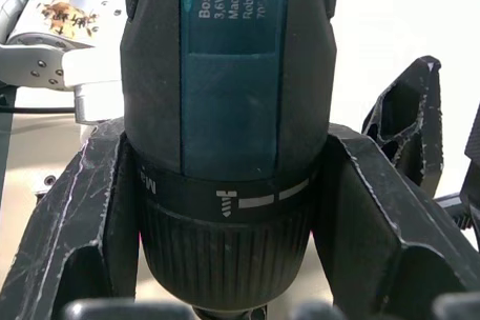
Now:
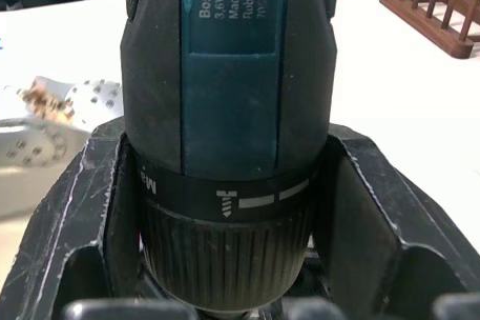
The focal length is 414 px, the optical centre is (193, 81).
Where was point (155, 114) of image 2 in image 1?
on the gripper
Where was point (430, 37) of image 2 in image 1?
out of view
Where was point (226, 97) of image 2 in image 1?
moved
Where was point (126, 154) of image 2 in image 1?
on the gripper
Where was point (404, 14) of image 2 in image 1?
out of view
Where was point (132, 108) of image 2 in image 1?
on the gripper
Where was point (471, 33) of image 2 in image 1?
out of view
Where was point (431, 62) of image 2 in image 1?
out of view
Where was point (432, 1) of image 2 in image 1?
out of view
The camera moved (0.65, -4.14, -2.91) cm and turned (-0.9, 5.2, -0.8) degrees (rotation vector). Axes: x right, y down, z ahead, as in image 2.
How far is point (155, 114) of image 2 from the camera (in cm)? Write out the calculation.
Same point in image 1: it moves with the camera, so can't triangulate
Estimated depth ~ 6.7 cm
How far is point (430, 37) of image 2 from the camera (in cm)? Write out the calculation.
Same point in image 1: out of view, so can't triangulate
Estimated depth ~ 55.7 cm
